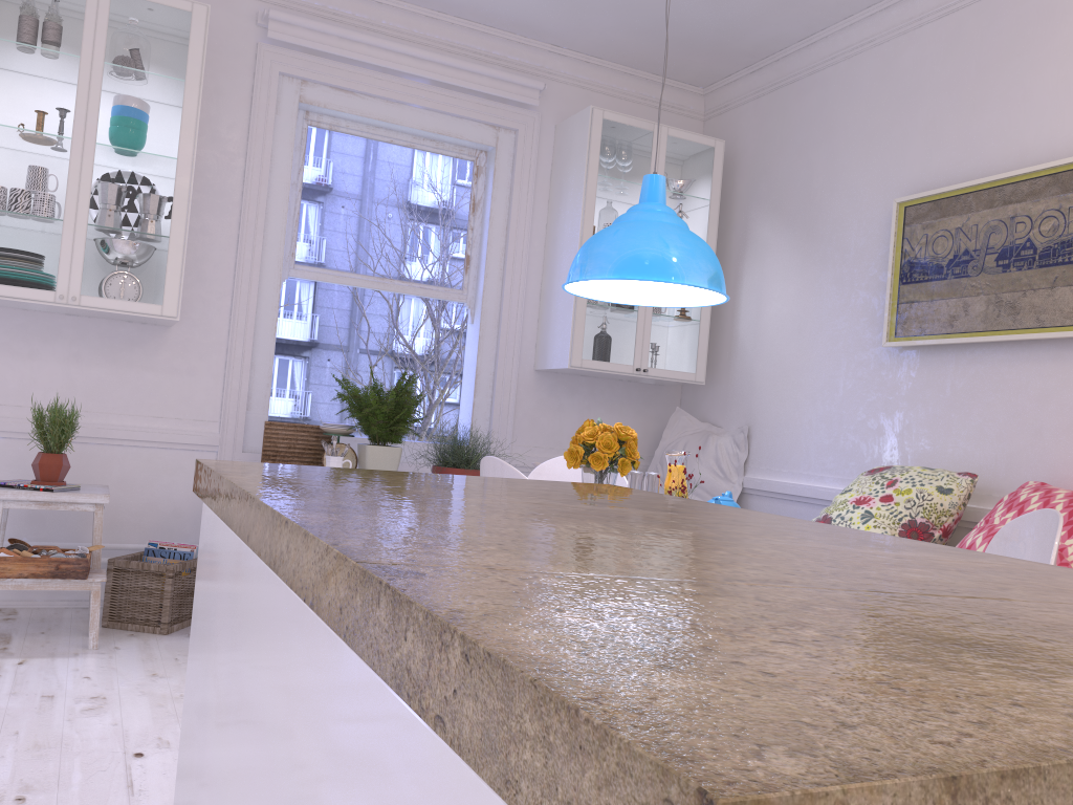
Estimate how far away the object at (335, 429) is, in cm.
407.0
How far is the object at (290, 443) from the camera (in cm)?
408.8
